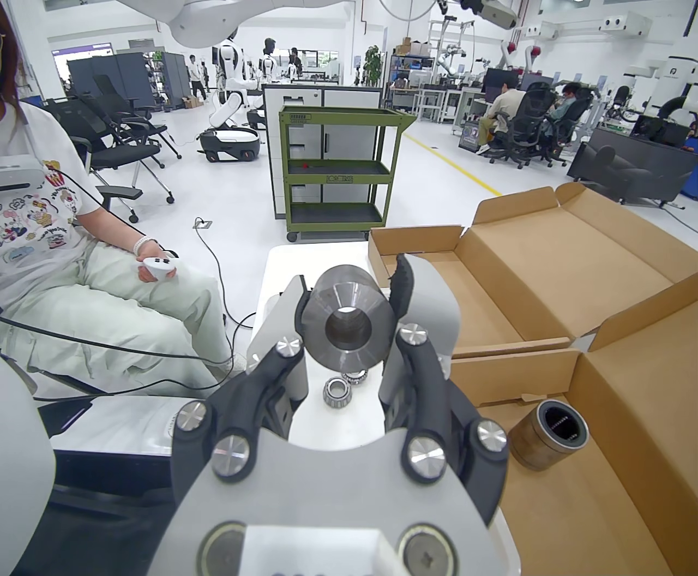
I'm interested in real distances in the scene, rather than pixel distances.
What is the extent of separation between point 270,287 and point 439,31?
6.50 metres

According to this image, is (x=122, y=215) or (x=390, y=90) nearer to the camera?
(x=122, y=215)

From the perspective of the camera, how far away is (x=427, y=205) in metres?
2.08

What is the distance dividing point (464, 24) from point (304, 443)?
6.67 m

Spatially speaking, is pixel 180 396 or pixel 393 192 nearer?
pixel 180 396

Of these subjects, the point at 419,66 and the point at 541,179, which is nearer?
the point at 541,179

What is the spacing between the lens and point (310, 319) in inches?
4.17

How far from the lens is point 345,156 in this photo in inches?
67.57

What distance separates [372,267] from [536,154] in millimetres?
3665

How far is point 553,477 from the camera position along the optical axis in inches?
10.04

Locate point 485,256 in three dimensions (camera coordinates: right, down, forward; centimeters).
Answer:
(28.1, -3.5, 49.6)

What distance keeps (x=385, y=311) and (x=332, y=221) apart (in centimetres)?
158.5

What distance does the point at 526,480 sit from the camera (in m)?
0.26

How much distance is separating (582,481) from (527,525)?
0.278ft

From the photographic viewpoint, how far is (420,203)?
2.11m

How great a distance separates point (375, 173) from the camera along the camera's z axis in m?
1.49

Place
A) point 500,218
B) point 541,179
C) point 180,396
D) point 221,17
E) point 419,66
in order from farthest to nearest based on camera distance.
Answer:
point 419,66
point 541,179
point 180,396
point 500,218
point 221,17

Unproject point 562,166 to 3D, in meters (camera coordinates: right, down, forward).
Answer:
(2.722, -1.323, 2.998)

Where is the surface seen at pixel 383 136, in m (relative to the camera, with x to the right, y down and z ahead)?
(0.275, -0.880, 1.646)

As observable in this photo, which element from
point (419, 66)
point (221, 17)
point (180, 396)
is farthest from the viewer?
point (419, 66)

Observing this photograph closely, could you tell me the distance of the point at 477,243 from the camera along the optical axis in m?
0.52

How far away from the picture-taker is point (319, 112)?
134.6 centimetres

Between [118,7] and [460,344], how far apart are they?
24.284ft
